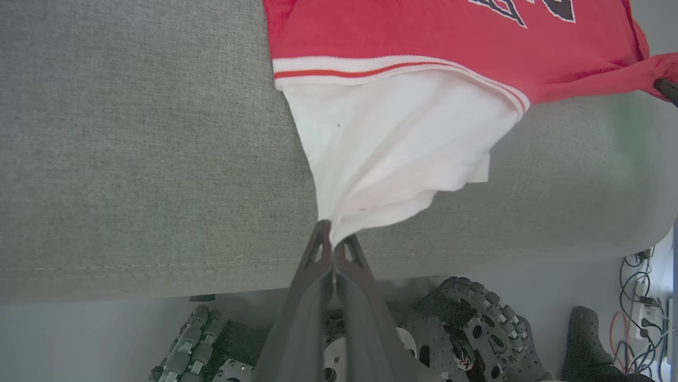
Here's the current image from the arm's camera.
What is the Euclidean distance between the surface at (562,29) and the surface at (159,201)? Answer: 35.5 centimetres.
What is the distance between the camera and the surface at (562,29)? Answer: 22.6 centimetres.
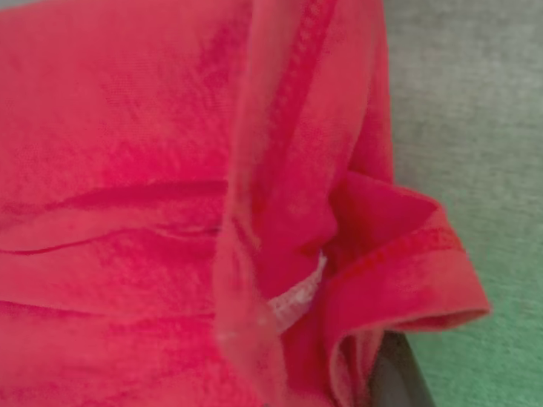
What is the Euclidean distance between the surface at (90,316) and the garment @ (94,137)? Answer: 5.8 centimetres.
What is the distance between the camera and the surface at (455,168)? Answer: 8.1 centimetres.
